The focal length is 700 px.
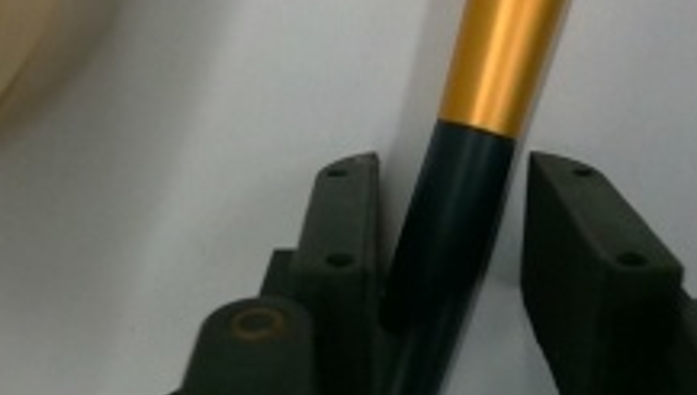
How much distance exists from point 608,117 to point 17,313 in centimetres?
10.3

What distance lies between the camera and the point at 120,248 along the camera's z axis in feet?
0.388

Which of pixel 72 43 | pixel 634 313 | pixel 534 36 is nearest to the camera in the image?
pixel 634 313

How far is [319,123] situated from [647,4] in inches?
2.22

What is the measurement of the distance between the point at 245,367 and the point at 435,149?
41 millimetres

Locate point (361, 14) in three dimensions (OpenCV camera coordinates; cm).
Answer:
(0.2, -3.0, 11.2)

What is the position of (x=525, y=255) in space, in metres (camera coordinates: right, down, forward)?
(0.025, 0.008, 0.096)

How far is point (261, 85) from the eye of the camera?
11.4 centimetres

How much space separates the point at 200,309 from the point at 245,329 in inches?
2.02

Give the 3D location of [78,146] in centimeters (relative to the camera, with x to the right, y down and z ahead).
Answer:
(-4.4, -0.9, 11.8)

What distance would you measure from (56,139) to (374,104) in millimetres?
53

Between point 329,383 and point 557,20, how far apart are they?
0.067 m

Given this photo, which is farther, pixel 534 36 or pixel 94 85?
pixel 94 85

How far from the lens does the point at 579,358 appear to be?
76mm

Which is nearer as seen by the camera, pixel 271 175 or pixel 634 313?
pixel 634 313

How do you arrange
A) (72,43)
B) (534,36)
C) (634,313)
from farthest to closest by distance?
(72,43) > (534,36) > (634,313)

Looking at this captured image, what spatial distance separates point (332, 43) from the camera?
11.3 centimetres

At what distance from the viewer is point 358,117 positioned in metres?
0.113

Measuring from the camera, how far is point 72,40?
0.382 feet

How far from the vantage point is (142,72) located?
116 millimetres

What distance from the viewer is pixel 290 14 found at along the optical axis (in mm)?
113

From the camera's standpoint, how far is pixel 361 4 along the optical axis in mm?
112
